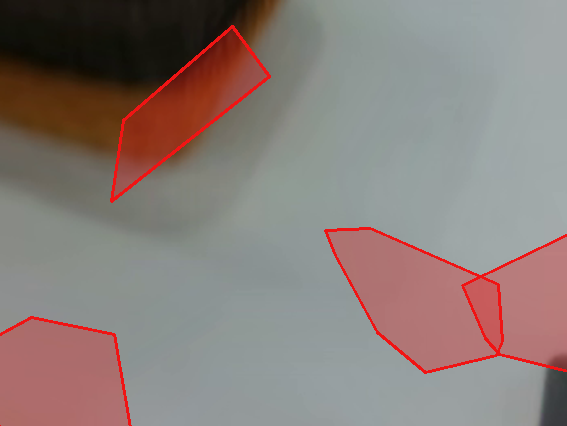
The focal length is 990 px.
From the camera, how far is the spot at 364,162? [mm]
523 millimeters.
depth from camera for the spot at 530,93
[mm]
554 millimeters.
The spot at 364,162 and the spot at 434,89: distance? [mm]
67 millimeters.
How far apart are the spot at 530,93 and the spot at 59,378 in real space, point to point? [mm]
297 millimeters.
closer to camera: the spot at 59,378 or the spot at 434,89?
The spot at 59,378.
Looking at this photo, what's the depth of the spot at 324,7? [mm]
597 millimeters.
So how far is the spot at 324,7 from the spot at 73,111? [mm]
193 millimeters.
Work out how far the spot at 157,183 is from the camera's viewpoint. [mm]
508 millimeters.
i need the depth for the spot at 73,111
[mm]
472 millimeters.
